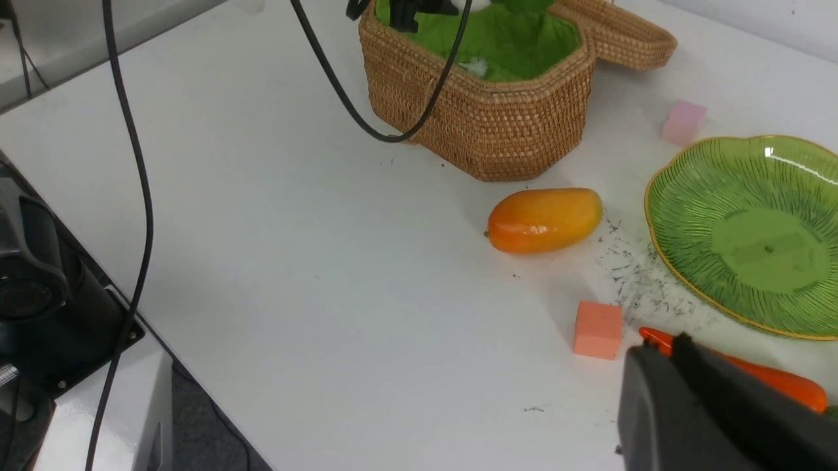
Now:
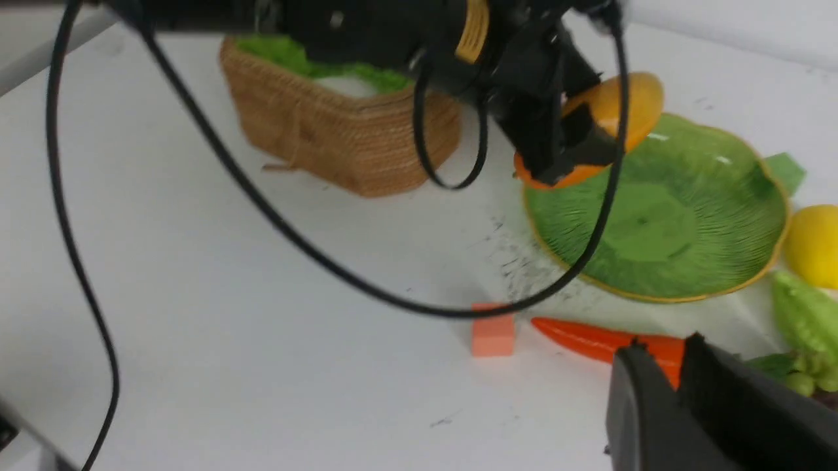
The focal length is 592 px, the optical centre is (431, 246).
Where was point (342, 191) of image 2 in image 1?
[459, 172]
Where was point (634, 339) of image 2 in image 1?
[745, 366]
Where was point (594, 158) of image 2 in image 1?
moved
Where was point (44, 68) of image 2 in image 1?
[193, 16]
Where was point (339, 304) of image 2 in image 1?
[443, 279]
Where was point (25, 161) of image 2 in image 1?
[168, 99]
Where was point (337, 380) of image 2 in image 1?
[433, 352]
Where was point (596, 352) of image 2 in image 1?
hidden
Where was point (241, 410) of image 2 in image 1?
[339, 362]
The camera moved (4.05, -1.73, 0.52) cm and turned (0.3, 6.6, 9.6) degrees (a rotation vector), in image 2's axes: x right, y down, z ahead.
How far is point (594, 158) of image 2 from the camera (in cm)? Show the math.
Same point in image 1: it moved, so can't triangulate
Depth by eye ≈ 40.4 cm
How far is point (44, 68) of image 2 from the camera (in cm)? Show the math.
Same point in image 1: (193, 16)
Lens distortion: small
Corrected for the turn = (193, 16) rotated by (-0.3, -6.6, -9.6) degrees = (73, 57)
Disparity in x = 73 - 44 = 29 px
Pixels from centre = 73 - 431 = -358 px
Depth = (focal length * move right - pixels from centre * move ahead) / disparity = (592 * 4.05 - (-358) * 0.52) / 29 = (2397.6 - (-186.16)) / 29 = 2583.76 / 29 = 89.1 cm
